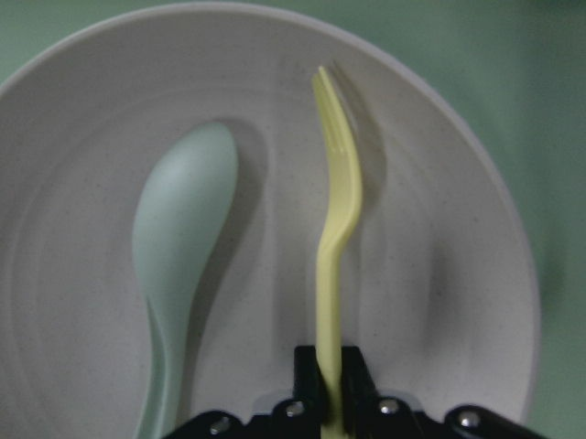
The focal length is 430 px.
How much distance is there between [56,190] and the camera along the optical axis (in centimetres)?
15.6

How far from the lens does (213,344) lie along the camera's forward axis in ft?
0.530

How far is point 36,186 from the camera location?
0.153 metres

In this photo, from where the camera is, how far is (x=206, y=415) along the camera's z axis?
0.107 metres

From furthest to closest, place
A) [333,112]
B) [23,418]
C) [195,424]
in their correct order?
[23,418]
[333,112]
[195,424]

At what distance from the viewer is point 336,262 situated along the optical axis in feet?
0.453

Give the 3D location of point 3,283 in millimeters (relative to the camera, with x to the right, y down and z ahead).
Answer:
(-106, 23, 154)

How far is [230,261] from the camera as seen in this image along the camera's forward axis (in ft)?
0.518

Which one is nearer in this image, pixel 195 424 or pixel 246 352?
pixel 195 424

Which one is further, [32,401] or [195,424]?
[32,401]

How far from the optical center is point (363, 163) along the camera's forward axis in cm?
14.9

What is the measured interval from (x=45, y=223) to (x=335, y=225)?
0.107m

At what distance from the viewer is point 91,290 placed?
162 millimetres

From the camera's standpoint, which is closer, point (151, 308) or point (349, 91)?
point (349, 91)

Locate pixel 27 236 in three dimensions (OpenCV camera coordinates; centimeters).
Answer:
(-9.8, 0.6, 15.5)

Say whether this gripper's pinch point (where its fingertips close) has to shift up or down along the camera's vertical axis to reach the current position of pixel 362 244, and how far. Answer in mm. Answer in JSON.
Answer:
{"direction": "up", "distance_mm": 49}

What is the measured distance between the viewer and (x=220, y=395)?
16.3 centimetres

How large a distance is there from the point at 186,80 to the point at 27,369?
12.2 centimetres

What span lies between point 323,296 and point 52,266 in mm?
103

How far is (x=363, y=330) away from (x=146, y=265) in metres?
0.082

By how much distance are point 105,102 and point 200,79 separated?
0.035m

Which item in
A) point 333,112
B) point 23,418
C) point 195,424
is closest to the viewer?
point 195,424

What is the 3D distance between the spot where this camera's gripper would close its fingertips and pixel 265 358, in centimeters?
2.4

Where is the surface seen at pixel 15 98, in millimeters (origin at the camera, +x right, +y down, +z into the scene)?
(-93, -41, 141)

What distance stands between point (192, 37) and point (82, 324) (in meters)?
0.113

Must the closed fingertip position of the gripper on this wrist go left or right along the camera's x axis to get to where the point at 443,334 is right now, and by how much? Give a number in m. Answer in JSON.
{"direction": "right", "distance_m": 0.042}

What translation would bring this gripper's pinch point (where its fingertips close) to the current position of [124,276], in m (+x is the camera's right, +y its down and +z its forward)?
(-0.077, -0.036, 0.002)
